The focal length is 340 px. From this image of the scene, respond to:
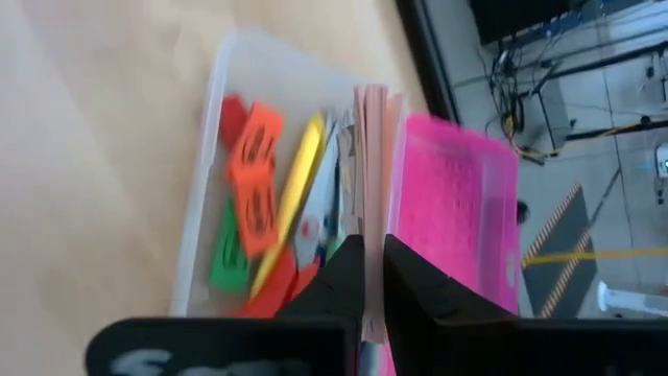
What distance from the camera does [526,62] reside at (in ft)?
8.121

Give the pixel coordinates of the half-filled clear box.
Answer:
[214,167]

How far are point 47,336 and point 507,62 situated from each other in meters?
2.724

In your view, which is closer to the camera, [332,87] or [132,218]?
[132,218]

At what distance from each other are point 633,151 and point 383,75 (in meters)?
4.106

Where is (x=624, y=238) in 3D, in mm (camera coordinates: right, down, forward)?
(3024, 512, 3499)

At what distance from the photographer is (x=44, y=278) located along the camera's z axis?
0.140 m

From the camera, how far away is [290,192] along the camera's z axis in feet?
0.666

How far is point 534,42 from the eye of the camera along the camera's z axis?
7.086 ft

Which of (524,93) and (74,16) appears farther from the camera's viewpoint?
(524,93)

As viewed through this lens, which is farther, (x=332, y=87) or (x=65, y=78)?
(x=332, y=87)

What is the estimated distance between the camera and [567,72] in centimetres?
254.3

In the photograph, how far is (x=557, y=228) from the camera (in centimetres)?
284.2

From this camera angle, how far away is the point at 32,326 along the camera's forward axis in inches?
5.40

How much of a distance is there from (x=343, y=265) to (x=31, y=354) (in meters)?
0.147

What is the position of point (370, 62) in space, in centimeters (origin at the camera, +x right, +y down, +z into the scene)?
(2.7, -10.2, 27.0)

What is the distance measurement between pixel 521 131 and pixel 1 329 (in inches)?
107.56

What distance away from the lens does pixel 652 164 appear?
3.175 m
